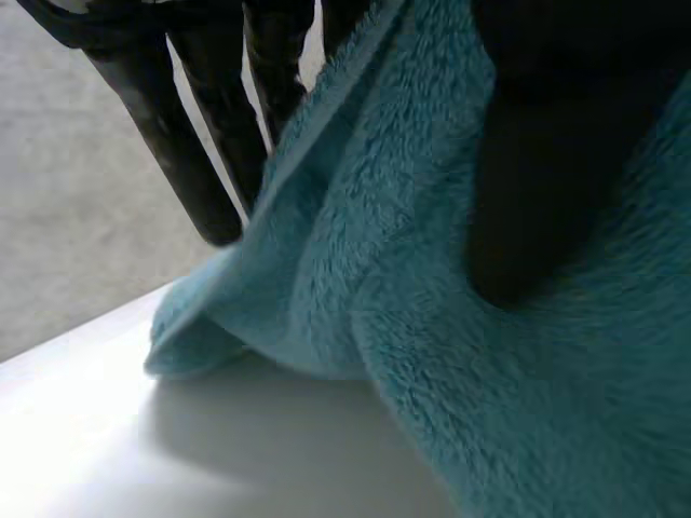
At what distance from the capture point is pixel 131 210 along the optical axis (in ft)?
2.306

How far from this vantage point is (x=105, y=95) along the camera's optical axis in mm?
689

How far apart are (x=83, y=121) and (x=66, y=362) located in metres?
0.389

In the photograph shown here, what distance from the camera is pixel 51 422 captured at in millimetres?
322

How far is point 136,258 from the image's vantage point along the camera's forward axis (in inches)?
27.49

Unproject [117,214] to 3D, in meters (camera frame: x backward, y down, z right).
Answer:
(-0.678, -0.078, -0.369)

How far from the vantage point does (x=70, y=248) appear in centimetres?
60.5

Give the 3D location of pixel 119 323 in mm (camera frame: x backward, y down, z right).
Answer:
(-578, 83, -312)

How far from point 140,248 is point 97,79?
11.12 inches

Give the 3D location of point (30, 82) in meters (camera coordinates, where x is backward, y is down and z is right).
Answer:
(-0.588, -0.252, -0.442)

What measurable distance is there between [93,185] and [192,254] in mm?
214

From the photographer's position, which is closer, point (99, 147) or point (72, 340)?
point (72, 340)

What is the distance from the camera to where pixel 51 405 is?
357 millimetres

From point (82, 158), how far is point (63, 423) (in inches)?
18.46

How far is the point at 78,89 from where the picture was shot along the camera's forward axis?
64.9 centimetres

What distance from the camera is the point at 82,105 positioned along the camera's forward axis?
652 mm

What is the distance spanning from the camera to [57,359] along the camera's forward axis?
479 mm

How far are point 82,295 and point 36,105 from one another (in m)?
0.275

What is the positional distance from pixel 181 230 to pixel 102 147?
0.192 meters
